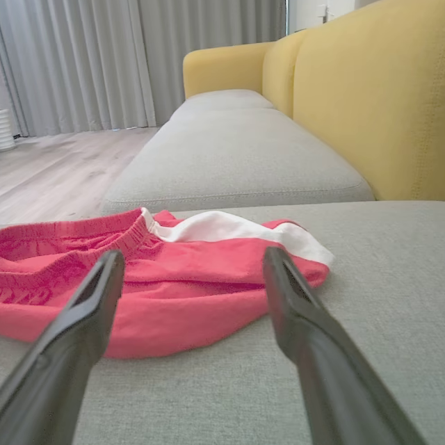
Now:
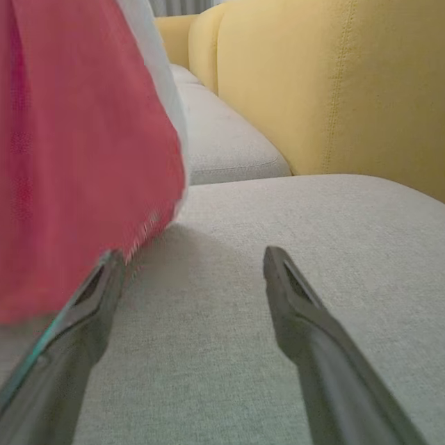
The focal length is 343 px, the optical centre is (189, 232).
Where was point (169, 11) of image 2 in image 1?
[244, 38]
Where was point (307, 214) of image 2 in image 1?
[402, 239]
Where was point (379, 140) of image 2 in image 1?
out of view
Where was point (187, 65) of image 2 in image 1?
[260, 90]
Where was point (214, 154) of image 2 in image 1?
[295, 177]
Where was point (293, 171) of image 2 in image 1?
[376, 196]
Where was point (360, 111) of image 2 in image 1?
out of view
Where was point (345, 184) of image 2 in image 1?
[440, 211]
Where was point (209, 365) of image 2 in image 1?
hidden
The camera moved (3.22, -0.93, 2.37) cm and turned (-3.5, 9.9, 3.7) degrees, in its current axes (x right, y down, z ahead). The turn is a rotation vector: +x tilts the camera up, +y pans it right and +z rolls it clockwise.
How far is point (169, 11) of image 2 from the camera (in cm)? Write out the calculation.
Same point in image 1: (244, 38)
Lens distortion: small
With the camera's turn undone = (244, 38) rotated by (3.5, -9.9, -3.7) degrees = (172, 10)
Disparity in x = 172 - 169 = 3 px, too small to triangulate
Depth ≈ 317.8 cm
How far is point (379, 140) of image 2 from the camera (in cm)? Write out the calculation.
Same point in image 1: out of view, so can't triangulate
Depth ≈ 58.4 cm
